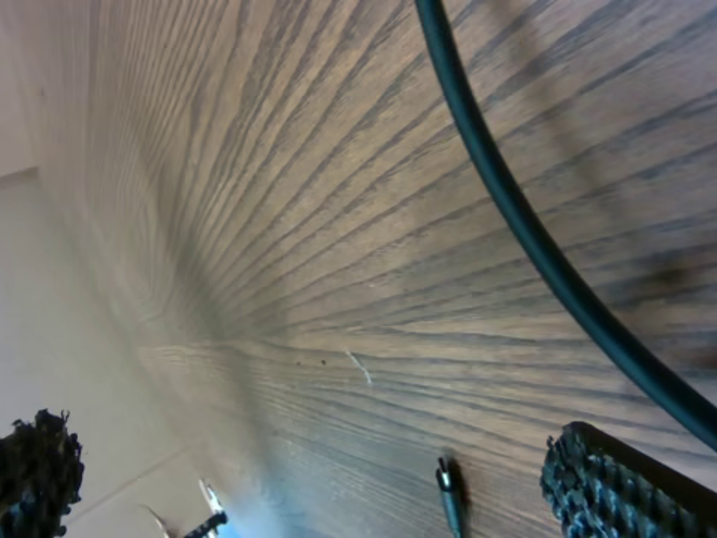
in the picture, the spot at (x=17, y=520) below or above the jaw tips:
below
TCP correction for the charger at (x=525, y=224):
right: 1.3 in, up: 1.7 in
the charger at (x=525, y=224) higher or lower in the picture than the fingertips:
higher
